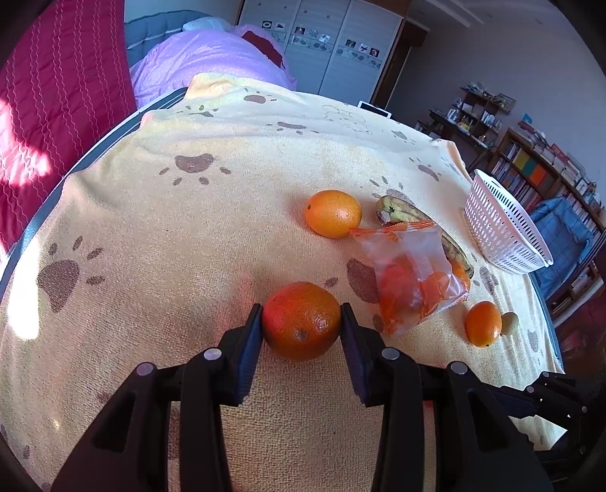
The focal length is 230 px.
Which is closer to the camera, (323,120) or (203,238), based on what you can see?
(203,238)

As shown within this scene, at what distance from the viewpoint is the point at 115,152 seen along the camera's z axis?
188 mm

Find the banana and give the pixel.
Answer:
(399, 210)

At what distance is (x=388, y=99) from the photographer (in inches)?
175.80

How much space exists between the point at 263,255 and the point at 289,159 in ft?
0.449

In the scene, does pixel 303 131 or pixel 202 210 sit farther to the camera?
pixel 303 131

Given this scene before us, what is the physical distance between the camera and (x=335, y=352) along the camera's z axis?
0.131m

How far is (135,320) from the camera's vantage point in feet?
0.340

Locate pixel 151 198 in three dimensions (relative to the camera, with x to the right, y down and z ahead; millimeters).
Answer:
(-129, -41, 167)

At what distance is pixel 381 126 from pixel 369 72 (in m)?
3.521

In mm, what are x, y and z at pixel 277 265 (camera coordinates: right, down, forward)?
(-17, 13, 161)

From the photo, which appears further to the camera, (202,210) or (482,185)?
(482,185)

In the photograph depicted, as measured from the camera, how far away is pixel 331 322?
0.103 m

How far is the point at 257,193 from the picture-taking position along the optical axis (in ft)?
0.666

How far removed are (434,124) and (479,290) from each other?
336.9cm

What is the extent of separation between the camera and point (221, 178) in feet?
0.667

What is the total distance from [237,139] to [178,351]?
227 mm

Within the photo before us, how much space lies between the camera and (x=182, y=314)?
0.117m

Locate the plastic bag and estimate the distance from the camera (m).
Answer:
(414, 273), 0.136 m
